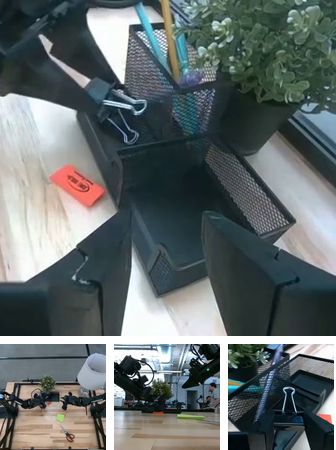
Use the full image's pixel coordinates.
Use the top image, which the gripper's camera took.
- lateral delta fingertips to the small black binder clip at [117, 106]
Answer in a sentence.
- The side-to-side move that centers the gripper on the small black binder clip at [117, 106] is 3.2 centimeters to the left.
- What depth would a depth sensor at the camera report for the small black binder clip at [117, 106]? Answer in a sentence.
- The distance from the camera to the small black binder clip at [117, 106] comes out to 28.5 centimeters.
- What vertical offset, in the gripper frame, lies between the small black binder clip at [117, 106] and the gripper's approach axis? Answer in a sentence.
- The up/down move of the end effector in its own frame that lines it up with the small black binder clip at [117, 106] is 1.2 centimeters up.
